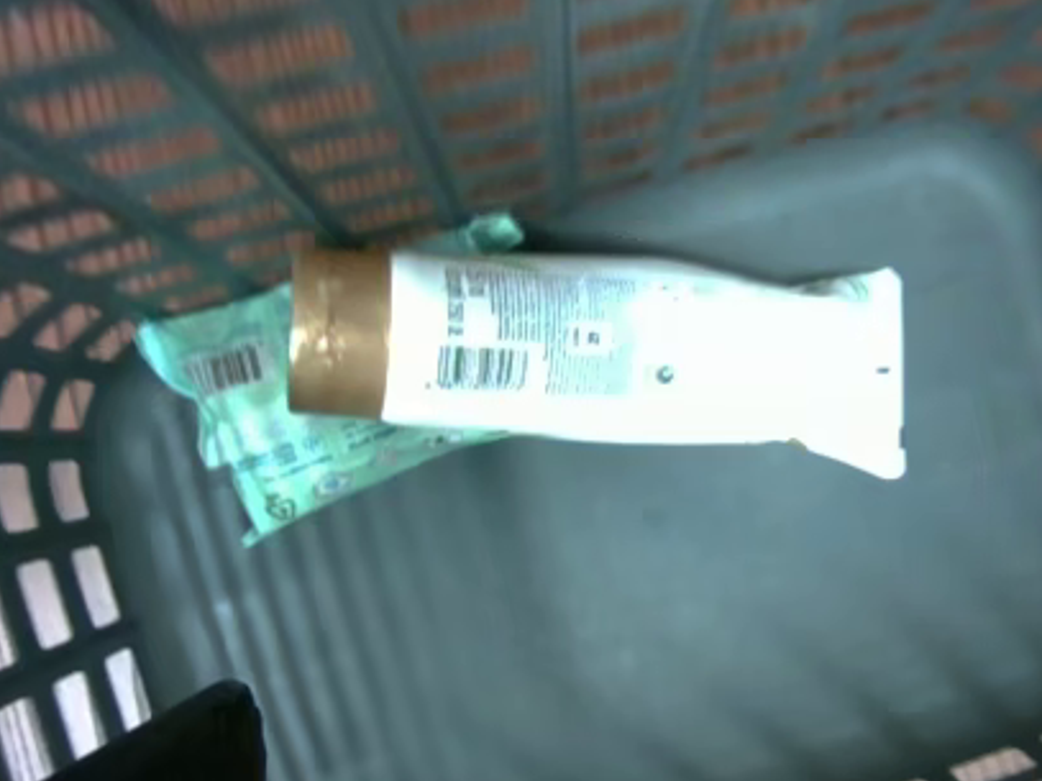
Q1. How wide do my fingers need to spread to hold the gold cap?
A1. 2.4 cm.

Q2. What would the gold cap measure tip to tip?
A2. 4.3 cm.

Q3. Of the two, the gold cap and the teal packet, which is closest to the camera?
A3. The gold cap.

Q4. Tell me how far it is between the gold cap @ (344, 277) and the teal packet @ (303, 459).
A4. 6.9 cm.

